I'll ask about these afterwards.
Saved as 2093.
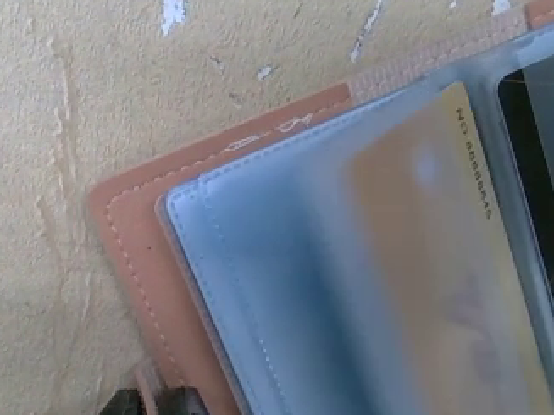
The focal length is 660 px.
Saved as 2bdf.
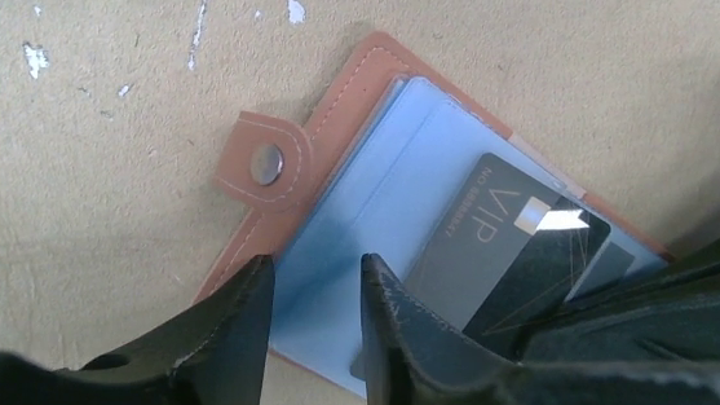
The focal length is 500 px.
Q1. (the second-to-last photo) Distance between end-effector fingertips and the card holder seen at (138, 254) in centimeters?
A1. 3.3 centimetres.

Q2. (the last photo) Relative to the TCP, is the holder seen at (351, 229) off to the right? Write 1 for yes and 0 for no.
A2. 1

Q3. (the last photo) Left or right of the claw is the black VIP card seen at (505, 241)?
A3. Right.

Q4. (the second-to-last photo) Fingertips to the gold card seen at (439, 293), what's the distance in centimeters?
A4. 6.8 centimetres.

